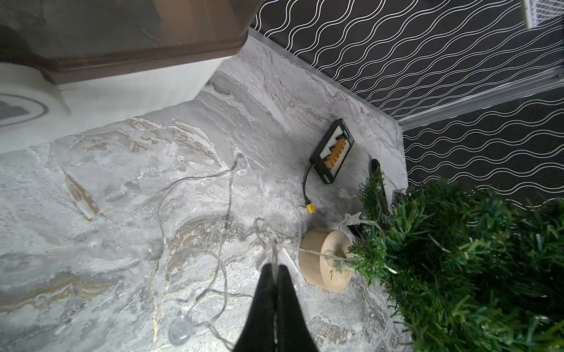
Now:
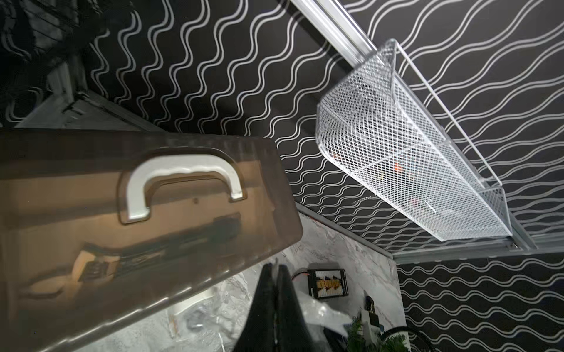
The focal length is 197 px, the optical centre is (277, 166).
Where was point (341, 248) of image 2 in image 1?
[343, 109]
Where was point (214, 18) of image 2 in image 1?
out of view
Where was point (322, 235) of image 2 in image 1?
[319, 91]
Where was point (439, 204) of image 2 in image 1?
out of view
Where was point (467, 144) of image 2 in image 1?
out of view
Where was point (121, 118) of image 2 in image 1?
out of view
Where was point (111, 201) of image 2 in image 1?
out of view
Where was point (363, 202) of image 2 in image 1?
[380, 26]
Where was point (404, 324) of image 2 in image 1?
[407, 185]
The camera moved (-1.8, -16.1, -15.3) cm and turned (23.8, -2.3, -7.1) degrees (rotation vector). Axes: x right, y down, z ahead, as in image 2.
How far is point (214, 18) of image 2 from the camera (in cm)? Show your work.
Same point in image 1: out of view, so can't triangulate
Estimated depth ≈ 30.0 cm
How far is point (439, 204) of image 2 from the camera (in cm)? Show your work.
Same point in image 1: out of view, so can't triangulate
Estimated depth ≈ 30.3 cm
